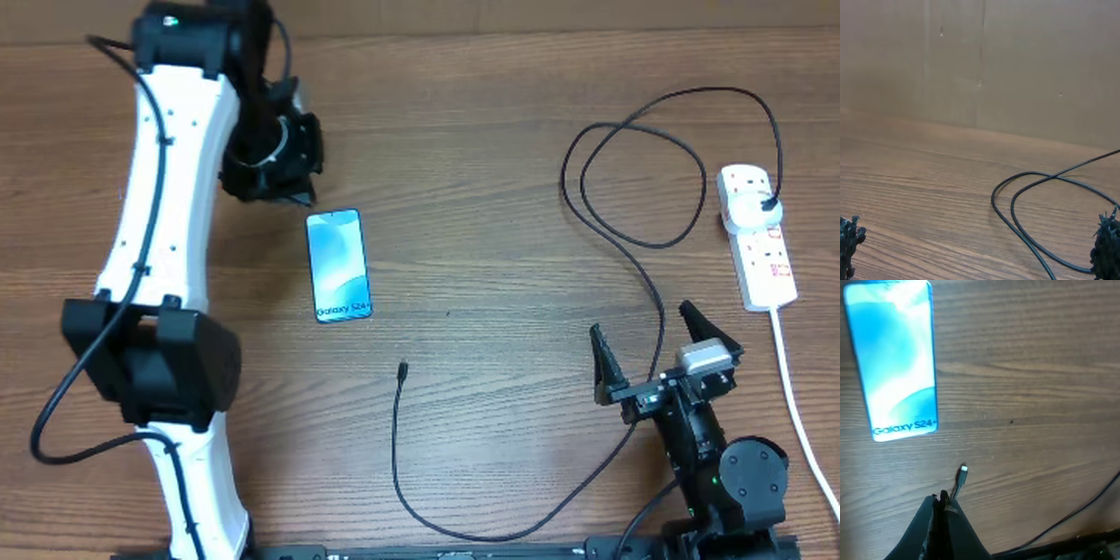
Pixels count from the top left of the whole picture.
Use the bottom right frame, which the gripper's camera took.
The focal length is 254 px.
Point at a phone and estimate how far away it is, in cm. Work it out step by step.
Location: (891, 358)
Edge pixels: (856, 361), (935, 357)
Apparent size = √((935 − 856)² + (361 − 357)²) = 79 px
Physical size ≈ 7.6 cm
Depth = focal length × physical size / apparent size = 254 × 7.6 / 79 = 24.4 cm
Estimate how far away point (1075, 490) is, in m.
0.440
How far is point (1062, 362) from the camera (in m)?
0.305
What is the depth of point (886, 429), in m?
0.278
